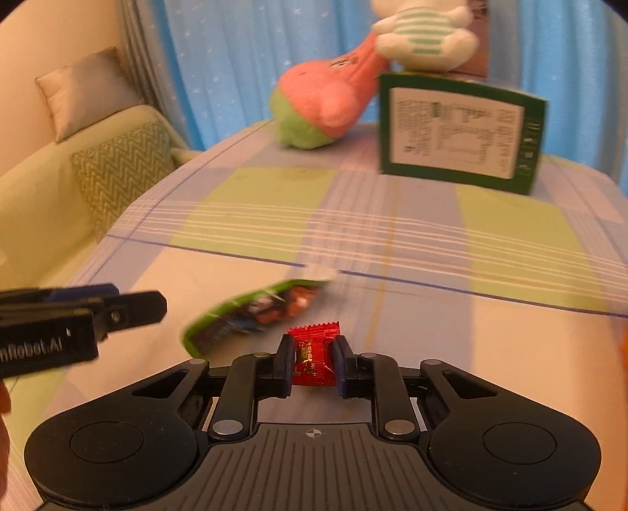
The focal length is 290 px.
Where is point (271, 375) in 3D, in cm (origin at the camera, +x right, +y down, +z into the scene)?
(-1.3, 3.3, 9.0)

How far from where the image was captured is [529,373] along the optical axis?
0.148 metres

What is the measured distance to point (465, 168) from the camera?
0.990 ft

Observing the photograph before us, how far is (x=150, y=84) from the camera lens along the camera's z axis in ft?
3.300

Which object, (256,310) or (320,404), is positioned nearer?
(320,404)

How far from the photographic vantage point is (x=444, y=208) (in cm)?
28.0

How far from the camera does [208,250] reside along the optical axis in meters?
0.275

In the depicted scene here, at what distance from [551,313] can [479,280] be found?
7.1cm

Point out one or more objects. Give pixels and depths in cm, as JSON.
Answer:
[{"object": "green snack bag", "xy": [255, 315], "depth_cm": 18.4}, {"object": "small red snack packet", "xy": [314, 356], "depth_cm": 13.3}, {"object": "checked tablecloth", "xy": [432, 334], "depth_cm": 18.3}]

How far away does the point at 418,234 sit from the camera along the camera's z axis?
0.256 meters

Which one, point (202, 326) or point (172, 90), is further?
point (172, 90)

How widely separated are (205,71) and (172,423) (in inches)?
48.08

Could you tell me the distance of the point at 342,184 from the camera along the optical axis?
0.333 metres

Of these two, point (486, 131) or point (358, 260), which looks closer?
point (358, 260)

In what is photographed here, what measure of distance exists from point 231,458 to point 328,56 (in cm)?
80.6

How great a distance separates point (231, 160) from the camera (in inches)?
17.13

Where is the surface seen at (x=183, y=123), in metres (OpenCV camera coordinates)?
(-0.583, -0.673, 1.126)
